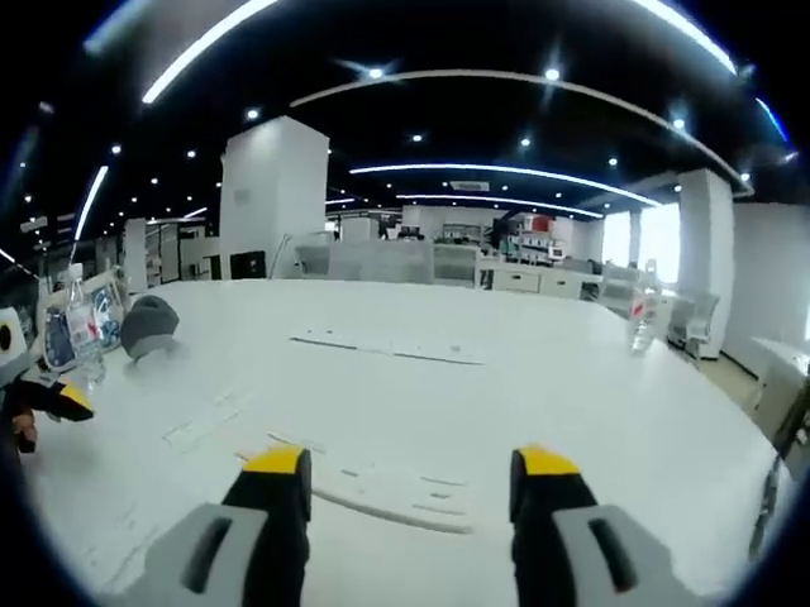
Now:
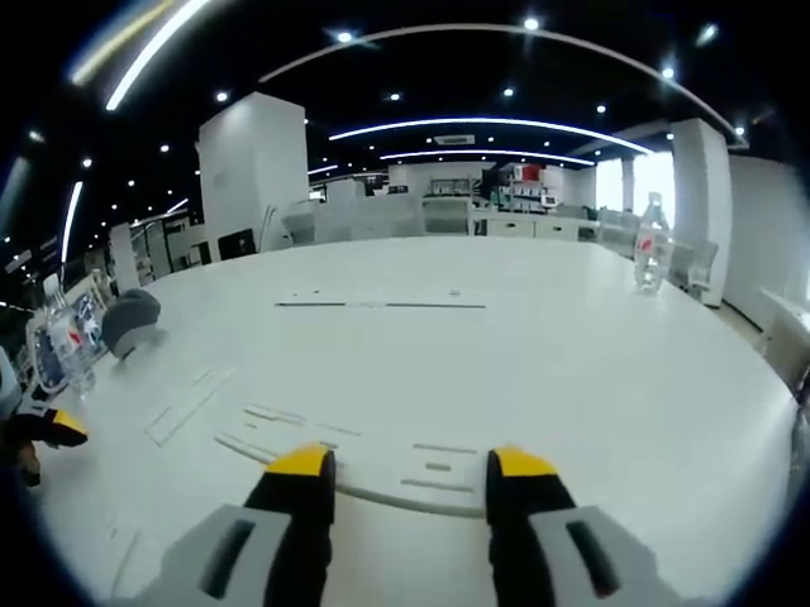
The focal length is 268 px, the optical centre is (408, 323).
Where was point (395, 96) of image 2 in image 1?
[417, 137]
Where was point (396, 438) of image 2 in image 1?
[405, 470]
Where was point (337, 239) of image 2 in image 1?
[349, 277]
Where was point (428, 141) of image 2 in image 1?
[444, 184]
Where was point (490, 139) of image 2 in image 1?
[504, 188]
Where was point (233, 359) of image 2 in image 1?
[252, 384]
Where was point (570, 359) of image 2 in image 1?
[557, 415]
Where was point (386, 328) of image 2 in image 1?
[397, 374]
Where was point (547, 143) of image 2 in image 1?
[558, 194]
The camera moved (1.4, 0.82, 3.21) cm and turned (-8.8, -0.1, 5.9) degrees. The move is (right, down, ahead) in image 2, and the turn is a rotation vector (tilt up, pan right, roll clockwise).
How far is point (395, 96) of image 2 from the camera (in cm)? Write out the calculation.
In image 1: (417, 137)
Lens distortion: too large to triangulate
Depth by eye ≈ 280.2 cm
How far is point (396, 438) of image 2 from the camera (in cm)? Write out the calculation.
In image 1: (405, 470)
Lens distortion: too large to triangulate
Depth by eye ≈ 14.3 cm
